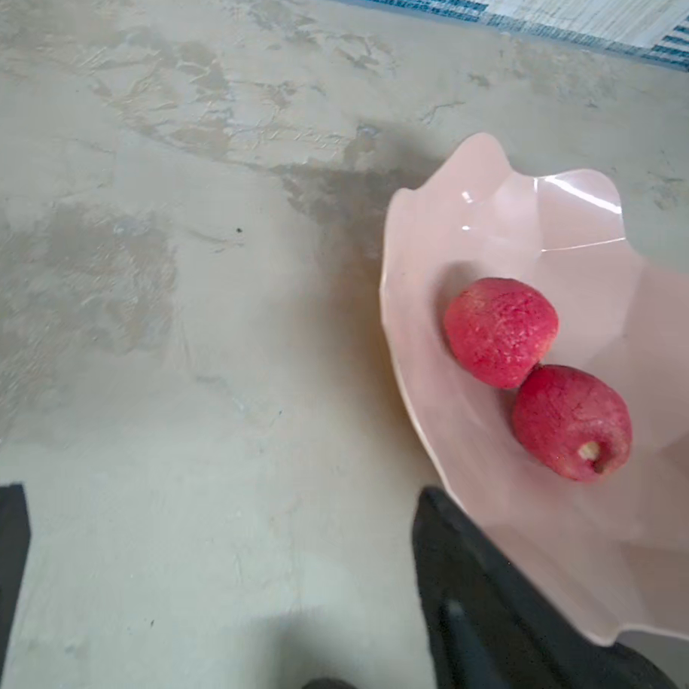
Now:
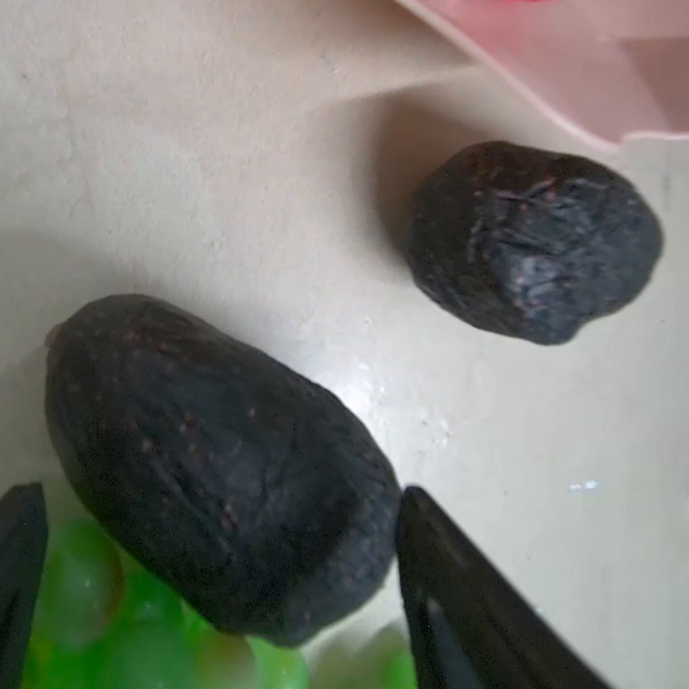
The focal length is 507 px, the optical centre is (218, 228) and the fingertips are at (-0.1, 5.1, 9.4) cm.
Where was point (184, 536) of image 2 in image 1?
out of view
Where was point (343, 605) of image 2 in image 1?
out of view
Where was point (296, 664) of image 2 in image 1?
out of view
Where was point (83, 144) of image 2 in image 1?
[298, 564]
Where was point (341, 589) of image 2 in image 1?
out of view
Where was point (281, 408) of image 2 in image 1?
out of view
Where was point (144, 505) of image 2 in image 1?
out of view
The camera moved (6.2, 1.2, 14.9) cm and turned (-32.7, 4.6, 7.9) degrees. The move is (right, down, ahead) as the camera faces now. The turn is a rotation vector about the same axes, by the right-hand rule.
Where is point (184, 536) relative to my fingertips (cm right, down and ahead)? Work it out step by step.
Same point in image 1: out of view, so can't triangulate
Estimated depth ≈ 9.7 cm
Right of the camera ≈ -0.7 cm
Down from the camera ≈ 5.5 cm
Offset = (right, down, depth) - fingertips = (-0.7, 5.5, 9.7) - (-0.1, 5.1, 9.4) = (-0.6, 0.4, 0.3) cm
Would closing now pinch that exact spot? yes
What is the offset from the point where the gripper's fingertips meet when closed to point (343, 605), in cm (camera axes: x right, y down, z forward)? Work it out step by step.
Same point in image 1: out of view, so can't triangulate
Estimated depth ≈ 10.7 cm
Right of the camera ≈ 2.7 cm
Down from the camera ≈ 7.5 cm
Offset = (right, down, depth) - fingertips = (2.7, 7.5, 10.7) - (-0.1, 5.1, 9.4) = (2.8, 2.4, 1.3) cm
Would closing now pinch that exact spot? no
